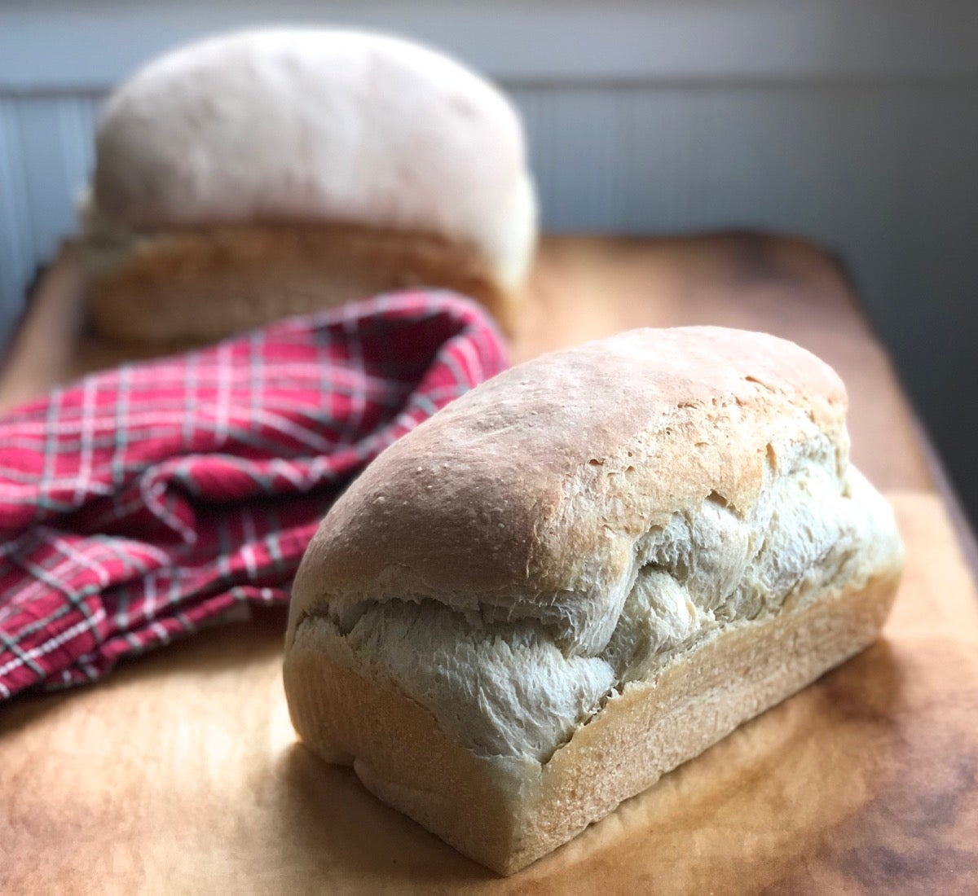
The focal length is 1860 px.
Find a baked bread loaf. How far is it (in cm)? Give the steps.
Location: (588, 581)
Endpoints: (309, 743), (842, 430)
Span in the image = sqrt((842 - 309)^2 + (743 - 430)^2) = 618 px
True span ≈ 21.0 cm
Distance = focal length * true span / span in the image = 1860 * 21.0 / 618 = 63.2 cm
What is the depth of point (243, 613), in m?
0.767
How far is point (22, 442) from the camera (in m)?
0.818
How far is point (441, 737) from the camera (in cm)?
60.8
